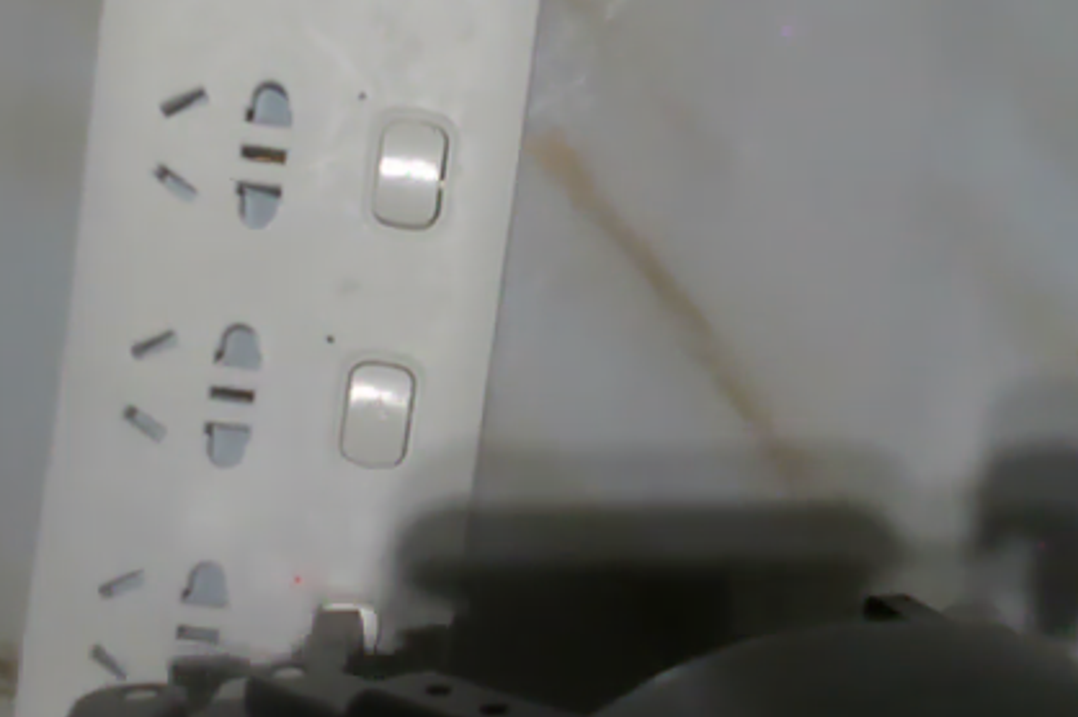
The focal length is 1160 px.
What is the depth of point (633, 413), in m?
0.233
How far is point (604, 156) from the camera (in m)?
0.230
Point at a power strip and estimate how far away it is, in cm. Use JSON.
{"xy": [323, 11], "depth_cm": 20.0}
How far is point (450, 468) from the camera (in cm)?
20.6
